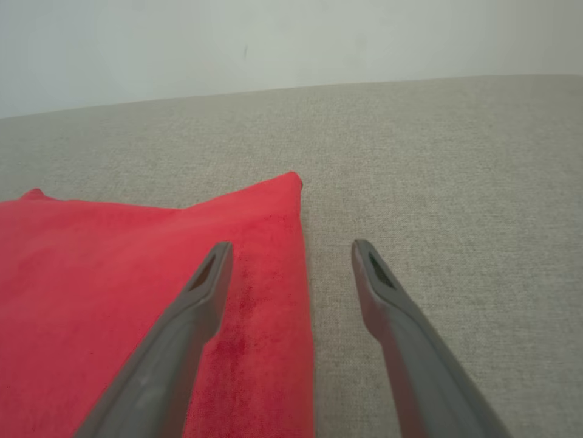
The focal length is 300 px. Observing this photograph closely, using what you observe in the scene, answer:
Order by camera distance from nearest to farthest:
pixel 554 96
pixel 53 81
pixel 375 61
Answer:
1. pixel 554 96
2. pixel 375 61
3. pixel 53 81

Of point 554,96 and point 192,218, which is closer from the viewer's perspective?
point 192,218

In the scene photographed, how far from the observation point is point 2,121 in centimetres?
40.7

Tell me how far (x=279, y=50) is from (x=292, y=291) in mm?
460

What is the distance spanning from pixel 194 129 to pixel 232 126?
0.126ft

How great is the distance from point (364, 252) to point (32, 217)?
19.5 cm

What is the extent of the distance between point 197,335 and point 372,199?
14.9cm

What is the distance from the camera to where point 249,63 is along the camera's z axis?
19.52 inches

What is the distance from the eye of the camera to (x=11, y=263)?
6.07 inches

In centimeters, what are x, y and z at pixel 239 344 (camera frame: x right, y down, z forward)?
(-2.0, 5.0, 11.4)

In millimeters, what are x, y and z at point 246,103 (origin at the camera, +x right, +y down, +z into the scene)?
(-49, -125, 334)

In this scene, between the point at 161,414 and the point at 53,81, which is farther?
the point at 53,81

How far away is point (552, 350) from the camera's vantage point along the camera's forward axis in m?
0.123

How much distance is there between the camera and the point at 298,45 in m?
0.469

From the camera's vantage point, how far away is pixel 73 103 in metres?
0.577

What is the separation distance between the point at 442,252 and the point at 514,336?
53 millimetres

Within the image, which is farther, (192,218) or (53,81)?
(53,81)

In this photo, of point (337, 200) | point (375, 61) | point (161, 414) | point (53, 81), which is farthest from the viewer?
point (53, 81)

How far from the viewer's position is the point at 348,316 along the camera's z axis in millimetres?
145

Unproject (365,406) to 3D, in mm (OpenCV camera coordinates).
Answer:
(32, 80, 119)

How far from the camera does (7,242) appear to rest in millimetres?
165

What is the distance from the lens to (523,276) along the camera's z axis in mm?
148

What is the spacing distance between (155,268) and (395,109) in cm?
25.0
